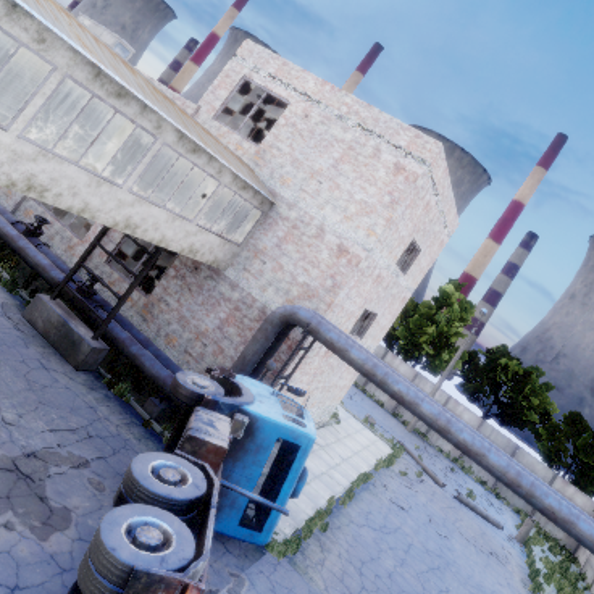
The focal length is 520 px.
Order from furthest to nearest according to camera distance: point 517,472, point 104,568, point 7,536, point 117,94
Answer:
1. point 517,472
2. point 117,94
3. point 7,536
4. point 104,568

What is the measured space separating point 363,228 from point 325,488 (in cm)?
976

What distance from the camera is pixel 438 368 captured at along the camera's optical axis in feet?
140

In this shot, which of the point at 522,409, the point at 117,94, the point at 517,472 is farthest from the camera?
the point at 522,409

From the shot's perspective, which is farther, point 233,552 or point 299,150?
point 299,150

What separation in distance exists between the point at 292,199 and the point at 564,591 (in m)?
22.8

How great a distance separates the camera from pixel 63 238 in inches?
864

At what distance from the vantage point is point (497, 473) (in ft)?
43.4

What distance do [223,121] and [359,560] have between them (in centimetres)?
1714

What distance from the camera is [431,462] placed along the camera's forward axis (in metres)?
34.6

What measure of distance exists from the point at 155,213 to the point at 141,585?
31.6 ft

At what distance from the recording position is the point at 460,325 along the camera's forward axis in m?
41.8

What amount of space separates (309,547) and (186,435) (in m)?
7.72

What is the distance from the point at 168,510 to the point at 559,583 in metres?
26.0

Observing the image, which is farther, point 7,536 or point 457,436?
point 457,436

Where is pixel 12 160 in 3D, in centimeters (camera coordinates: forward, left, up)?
(1042, 544, 271)

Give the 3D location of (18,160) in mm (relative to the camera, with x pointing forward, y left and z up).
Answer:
(10516, 5376, 2741)

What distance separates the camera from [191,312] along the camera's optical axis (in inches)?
764

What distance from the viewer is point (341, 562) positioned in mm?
16257

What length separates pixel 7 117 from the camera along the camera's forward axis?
13450 millimetres

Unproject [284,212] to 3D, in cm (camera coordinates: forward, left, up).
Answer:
(1866, 38, 315)

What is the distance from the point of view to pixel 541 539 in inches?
1284
